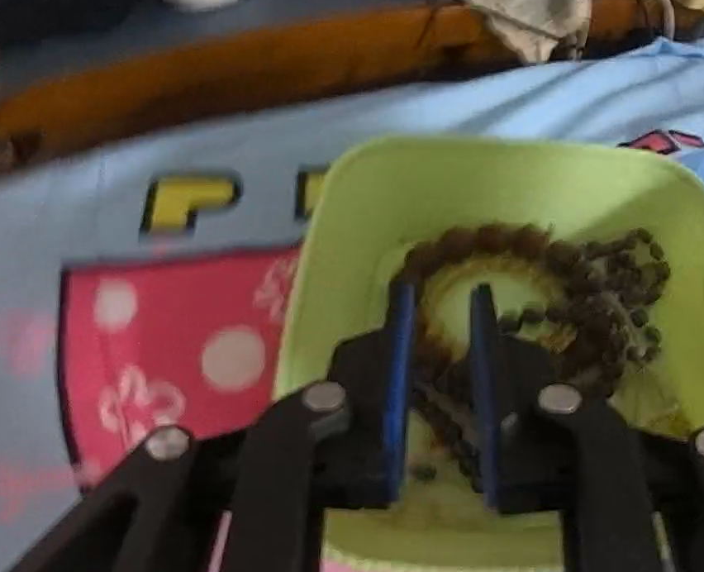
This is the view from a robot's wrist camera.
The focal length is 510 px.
Determine whether the spot at pixel 673,427 or the spot at pixel 182,466 is closer to the camera.
The spot at pixel 182,466.
Compared with the spot at pixel 32,194, is the spot at pixel 239,476 closer to the camera?
Yes.
In this picture, how far from the camera is the spot at pixel 313,193 (centimeters)?
26.9 cm.
What depth does the camera see the spot at pixel 181,401 at (centimeters)?
20.0 cm.
Along the viewing direction, how far away is the spot at pixel 321,257 (centimeters)?
18.2 cm.
The spot at pixel 32,194 to the spot at pixel 673,427, how far (centimeters)?
36.4 cm.
